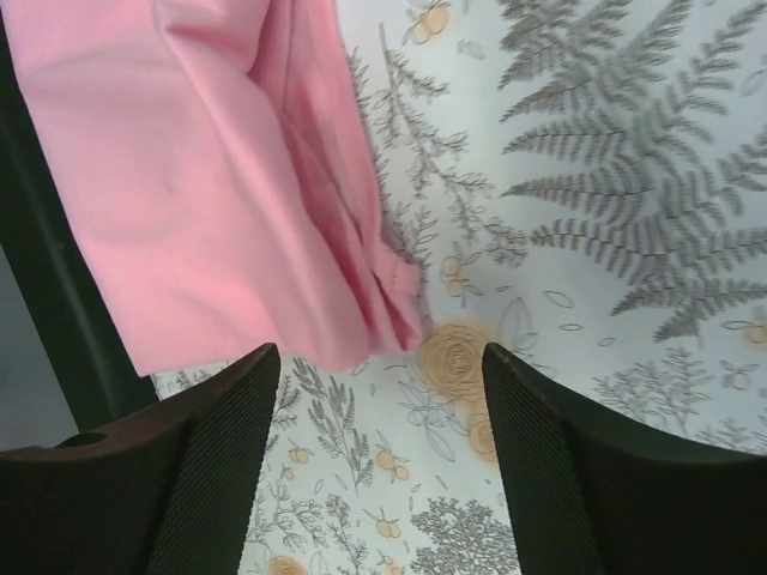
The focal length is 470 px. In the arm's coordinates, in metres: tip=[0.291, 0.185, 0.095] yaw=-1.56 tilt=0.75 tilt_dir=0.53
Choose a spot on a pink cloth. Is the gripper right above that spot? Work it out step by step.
Pink cloth: at (261, 173)
Where the gripper would land: (455, 295)
Error right in the image: about -0.060 m
Error up in the image: about 0.056 m
Image right, in the arm's axes = (cos(yaw), sin(yaw)) = (cos(-1.56), sin(-1.56)) = (0.011, -1.000)
Image up, in the arm's axes = (-sin(yaw), cos(yaw)) = (1.000, 0.011)
Move = error right * image right + error up * image up = -0.060 * (0.011, -1.000) + 0.056 * (1.000, 0.011) = (0.055, 0.061) m
Target = tip + move = (0.291, 0.185) + (0.055, 0.061) = (0.346, 0.246) m
Distance to move = sqrt(0.055^2 + 0.061^2) = 0.082 m
Lined up (within 0.02 m)? 0.082 >= 0.02, so no
